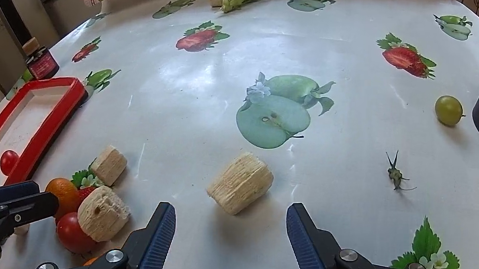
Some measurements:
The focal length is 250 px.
I'd like to know the width of the beige corn-cob chunk at pixel (x=240, y=183). Don't guess: give absent if it isn't shown.
My estimate is 0.037 m.

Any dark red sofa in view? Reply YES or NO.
NO.

